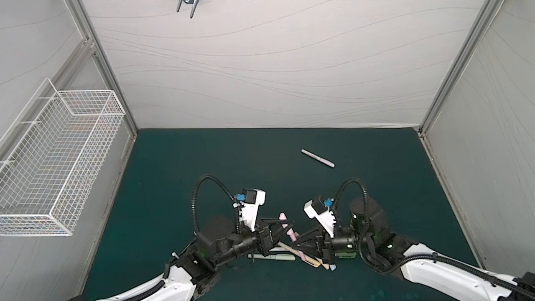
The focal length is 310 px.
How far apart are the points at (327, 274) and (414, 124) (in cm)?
75.3
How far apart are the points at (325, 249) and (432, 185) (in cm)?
63.0
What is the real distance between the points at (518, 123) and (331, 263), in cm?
63.9
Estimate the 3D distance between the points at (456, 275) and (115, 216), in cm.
96.4
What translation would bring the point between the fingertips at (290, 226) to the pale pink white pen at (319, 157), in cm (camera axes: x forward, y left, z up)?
40.8, -13.6, 16.6
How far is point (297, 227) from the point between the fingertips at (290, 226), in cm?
1.7
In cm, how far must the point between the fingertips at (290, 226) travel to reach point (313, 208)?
8.3
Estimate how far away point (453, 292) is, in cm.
52.4
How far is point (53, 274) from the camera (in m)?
0.792
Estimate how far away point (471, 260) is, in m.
0.912
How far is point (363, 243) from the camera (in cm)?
65.2
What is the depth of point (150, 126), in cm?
125.9
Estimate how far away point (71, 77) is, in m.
0.827
